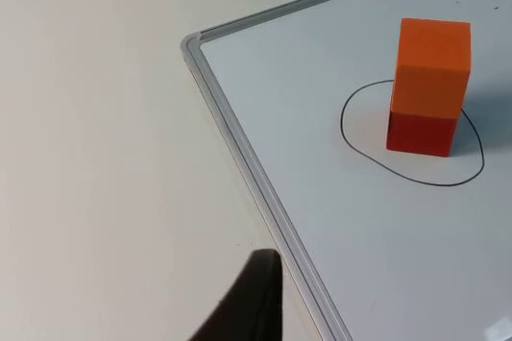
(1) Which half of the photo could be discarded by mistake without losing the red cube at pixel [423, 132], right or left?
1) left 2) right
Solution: 1)
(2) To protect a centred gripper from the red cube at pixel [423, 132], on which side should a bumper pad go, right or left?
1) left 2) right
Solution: 2)
